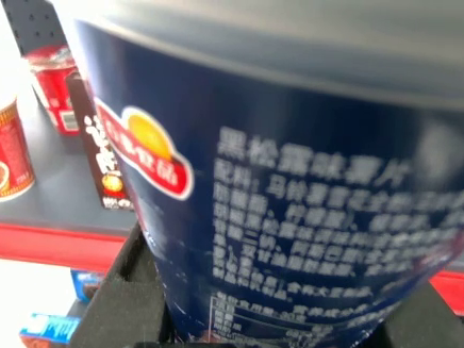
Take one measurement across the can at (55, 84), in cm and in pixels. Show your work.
Real size: about 12.9 cm
Opposite edges: (46, 46), (69, 134)
Size in the image = sqrt((69 - 46)^2 + (134 - 46)^2) = 91 px
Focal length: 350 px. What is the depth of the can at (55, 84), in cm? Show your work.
Distance = focal length * real size / size in the image = 350 * 12.9 / 91 = 49.6 cm
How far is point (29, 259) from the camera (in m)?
0.371
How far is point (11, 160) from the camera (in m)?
0.375
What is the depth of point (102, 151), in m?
0.329
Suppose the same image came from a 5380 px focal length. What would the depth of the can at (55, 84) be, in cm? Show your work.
Distance = focal length * real size / size in the image = 5380 * 12.9 / 91 = 762.7 cm
